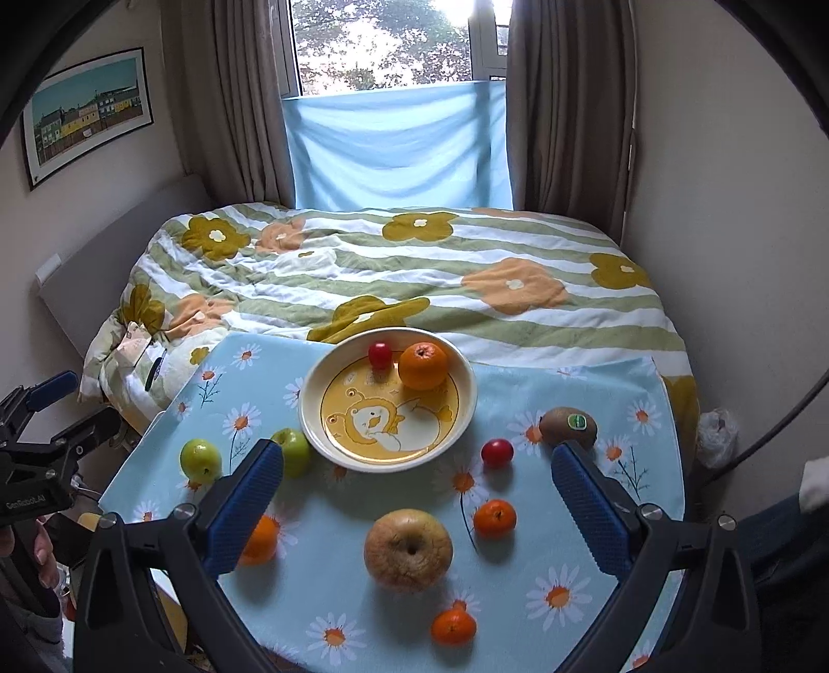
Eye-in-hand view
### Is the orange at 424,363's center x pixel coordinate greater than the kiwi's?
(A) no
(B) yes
(A)

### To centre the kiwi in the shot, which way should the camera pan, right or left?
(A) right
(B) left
(A)

